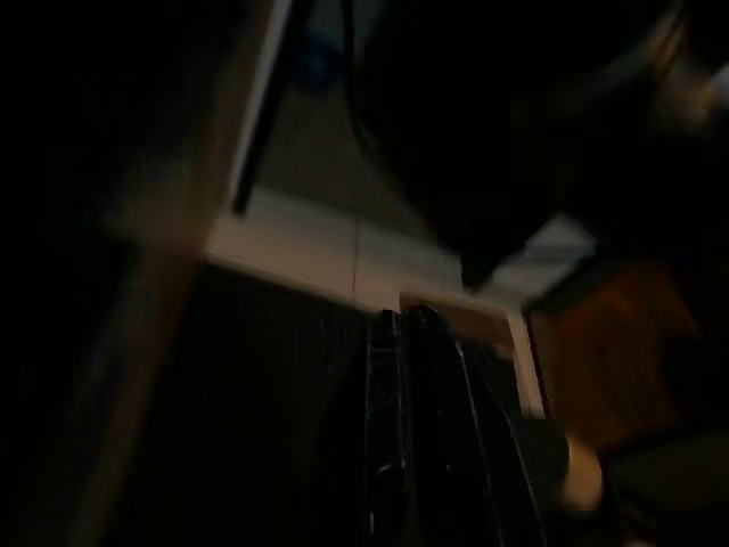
Could you estimate how far the point at (287, 86) is from the camera?
0.831 m
Please tell me the depth of the point at (409, 372) as seen from the camera.
0.080 m
I want to know how far the point at (504, 416) is from the point at (396, 324).
0.027 m
camera-to-point at (396, 324) minus camera-to-point at (497, 507)?
0.033 m
